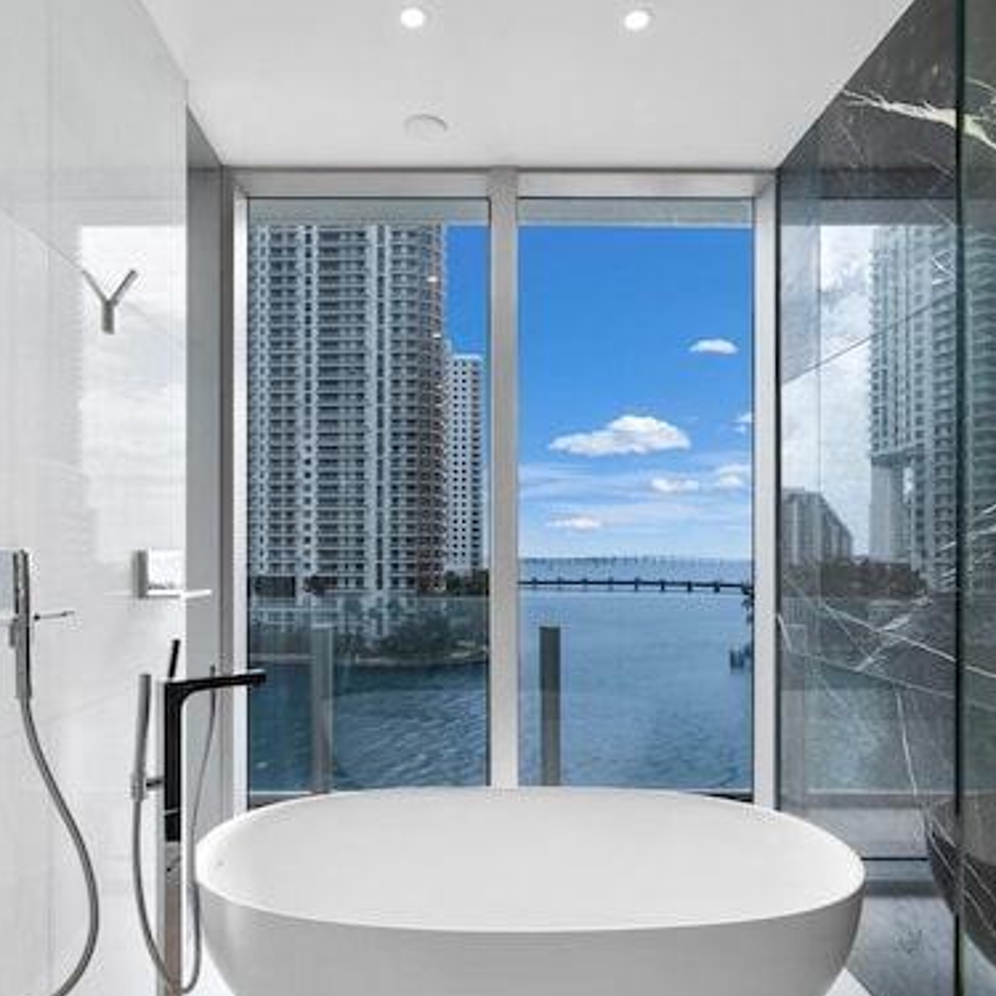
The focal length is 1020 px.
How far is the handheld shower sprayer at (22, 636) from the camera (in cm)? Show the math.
Endpoints: (23, 549), (21, 702)
True size ≈ 25.3 cm
Size in the image = √((23 - 21)² + (702 - 549)²) = 153 px
Depth = focal length × true size / size in the image = 1020 × 25.3 / 153 = 168.7 cm
